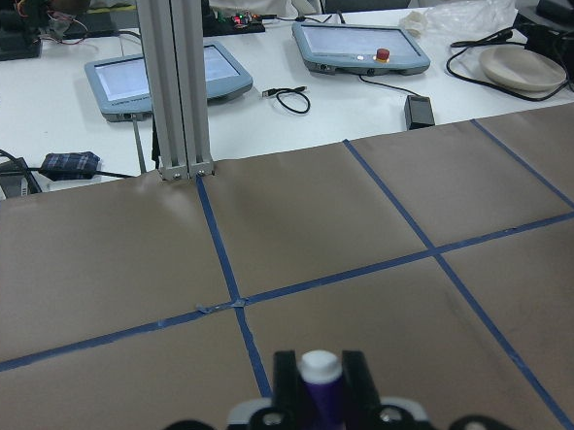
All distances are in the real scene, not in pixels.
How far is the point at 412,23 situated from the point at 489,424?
1269 millimetres

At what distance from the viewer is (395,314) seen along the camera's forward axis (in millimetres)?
470

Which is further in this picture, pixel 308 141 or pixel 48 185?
pixel 308 141

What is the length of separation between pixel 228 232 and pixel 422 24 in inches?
37.77

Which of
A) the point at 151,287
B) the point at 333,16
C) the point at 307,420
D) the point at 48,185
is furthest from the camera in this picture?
the point at 333,16

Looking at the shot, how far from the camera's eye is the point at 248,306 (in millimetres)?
466

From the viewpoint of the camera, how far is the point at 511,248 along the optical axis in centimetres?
54.8

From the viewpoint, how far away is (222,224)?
54.8 centimetres

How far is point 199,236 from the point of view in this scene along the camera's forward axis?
531 millimetres

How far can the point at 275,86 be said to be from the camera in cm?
95.6

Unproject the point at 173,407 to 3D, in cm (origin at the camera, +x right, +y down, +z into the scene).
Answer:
(-9.8, 16.6, 38.7)

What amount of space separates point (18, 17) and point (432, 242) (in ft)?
3.144

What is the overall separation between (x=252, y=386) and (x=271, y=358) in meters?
0.033

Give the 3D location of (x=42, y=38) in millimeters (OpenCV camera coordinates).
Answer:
(-561, -406, 1028)

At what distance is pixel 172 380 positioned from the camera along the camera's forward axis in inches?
15.91

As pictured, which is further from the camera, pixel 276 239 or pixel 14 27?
pixel 14 27

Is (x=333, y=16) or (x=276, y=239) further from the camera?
(x=333, y=16)

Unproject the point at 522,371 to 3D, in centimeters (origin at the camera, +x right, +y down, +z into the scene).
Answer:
(22.5, 15.0, 43.1)

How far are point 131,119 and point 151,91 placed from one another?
330 millimetres

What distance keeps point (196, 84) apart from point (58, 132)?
394 millimetres

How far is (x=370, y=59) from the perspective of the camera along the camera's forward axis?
0.996 m

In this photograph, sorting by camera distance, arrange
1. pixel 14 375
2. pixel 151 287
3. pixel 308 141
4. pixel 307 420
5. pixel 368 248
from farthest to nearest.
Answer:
pixel 308 141, pixel 368 248, pixel 151 287, pixel 14 375, pixel 307 420

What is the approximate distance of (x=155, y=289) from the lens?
1.555 feet
